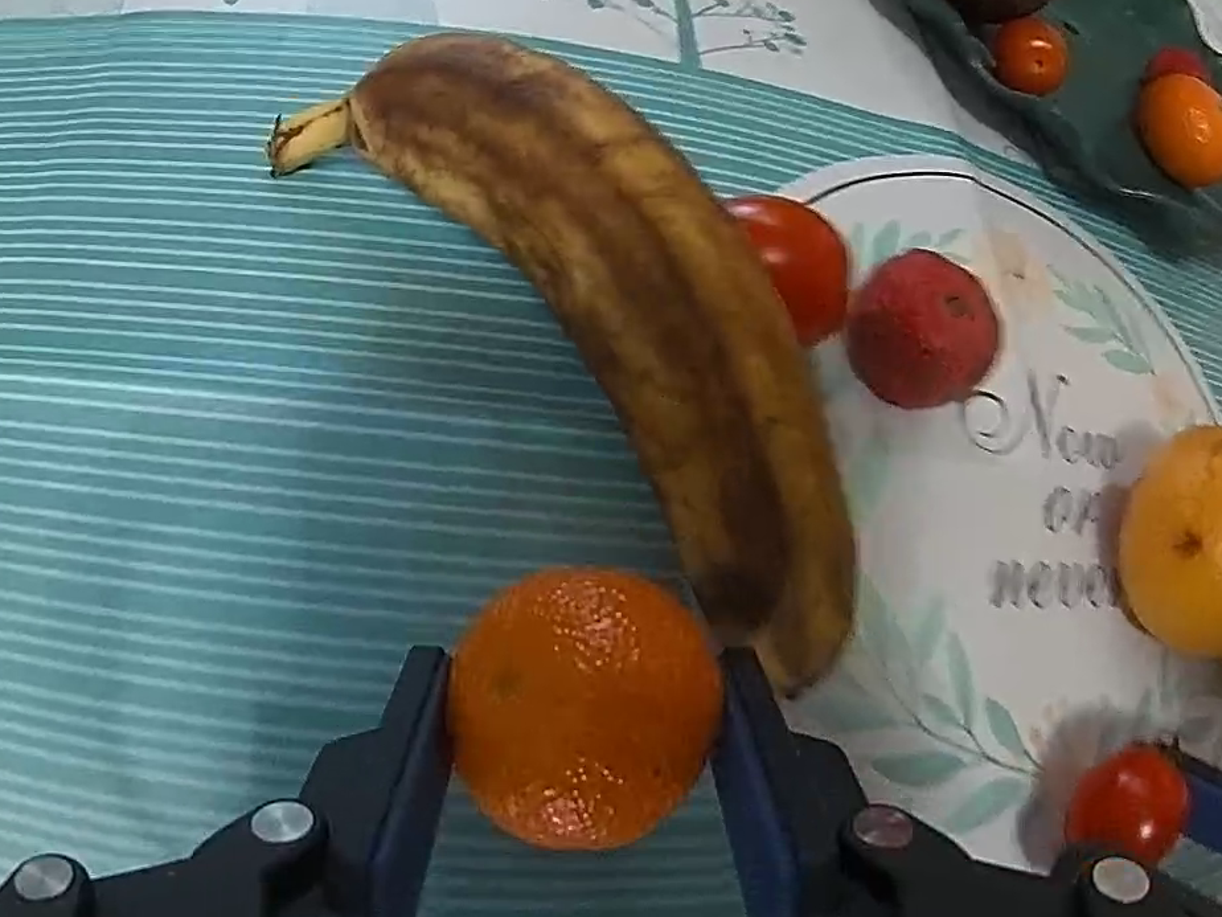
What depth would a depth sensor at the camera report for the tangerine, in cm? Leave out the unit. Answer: 9.8
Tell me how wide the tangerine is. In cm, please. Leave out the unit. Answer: 3.7
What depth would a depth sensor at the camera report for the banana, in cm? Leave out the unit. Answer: 12.7
